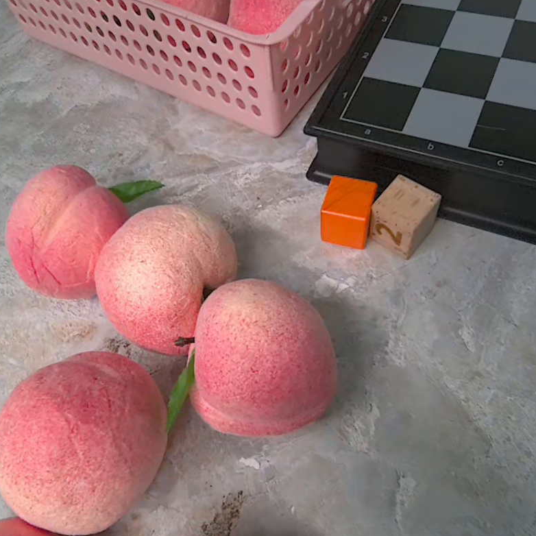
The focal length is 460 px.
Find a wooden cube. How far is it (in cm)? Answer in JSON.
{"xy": [404, 210], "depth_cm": 27.2}
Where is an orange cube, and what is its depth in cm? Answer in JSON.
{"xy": [349, 201], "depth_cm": 28.1}
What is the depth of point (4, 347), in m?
0.308
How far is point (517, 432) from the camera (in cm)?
23.7
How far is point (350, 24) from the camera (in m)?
0.350
